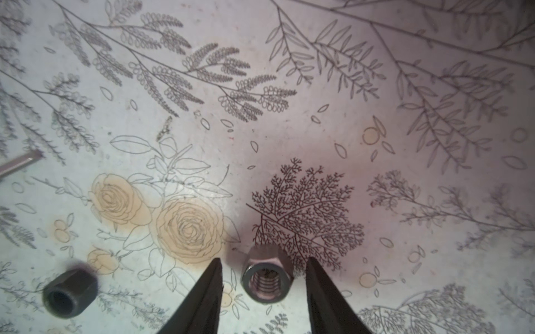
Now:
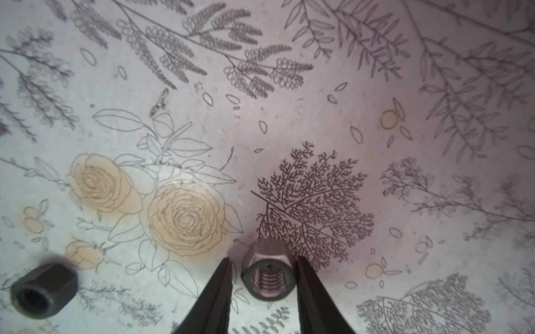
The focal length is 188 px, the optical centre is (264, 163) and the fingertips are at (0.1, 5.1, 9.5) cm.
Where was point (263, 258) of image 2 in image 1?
[258, 263]
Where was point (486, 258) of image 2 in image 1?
[483, 268]
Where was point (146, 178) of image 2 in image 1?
[154, 194]
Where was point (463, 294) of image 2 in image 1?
[462, 305]
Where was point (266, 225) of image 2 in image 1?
[261, 235]
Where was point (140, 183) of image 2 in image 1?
[149, 198]
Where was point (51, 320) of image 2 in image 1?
[75, 320]
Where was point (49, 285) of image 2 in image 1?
[74, 288]
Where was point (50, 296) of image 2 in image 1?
[74, 298]
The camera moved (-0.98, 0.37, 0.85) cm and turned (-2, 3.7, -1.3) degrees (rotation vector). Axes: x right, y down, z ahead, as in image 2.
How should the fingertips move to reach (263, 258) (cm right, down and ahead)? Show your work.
Match in image 1: (258, 263)
Lens distortion: small
Corrected for the turn = (258, 263) rotated by (2, -3.7, 1.3) degrees = (244, 255)
Parallax in x = 244 - 263 = -19 px
Pixels from centre = 244 - 264 = -20 px
Depth = (focal length * move right - pixels from centre * move ahead) / parallax = (188 * (-0.98) - (-20) * 0.85) / (-19) = (-184.24 - (-17)) / (-19) = -167.24 / (-19) = 8.8 cm
Right of the camera ≈ -0.1 cm
Down from the camera ≈ 4.1 cm
From the fingertips = (right, down, depth) - fingertips = (-0.1, 4.1, 8.8) - (0.1, 5.1, 9.5) = (-0.2, -1.0, -0.7) cm
If I closed now, would that point be between the fingertips? maybe
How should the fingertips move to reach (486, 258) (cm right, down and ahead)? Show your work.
Match in image 1: (483, 268)
Lens distortion: small
Corrected for the turn = (483, 268) rotated by (2, -3.7, 1.3) degrees = (451, 257)
Parallax in x = 451 - 486 = -35 px
Pixels from centre = 451 - 264 = 187 px
Depth = (focal length * move right - pixels from centre * move ahead) / parallax = (188 * (-0.98) - 187 * 0.85) / (-35) = (-184.24 - 158.95) / (-35) = -343.19 / (-35) = 9.8 cm
Right of the camera ≈ 11.6 cm
Down from the camera ≈ 4.6 cm
From the fingertips = (right, down, depth) - fingertips = (11.6, 4.6, 9.8) - (0.1, 5.1, 9.5) = (11.5, -0.5, 0.3) cm
If I closed now, would that point be between the fingertips? no
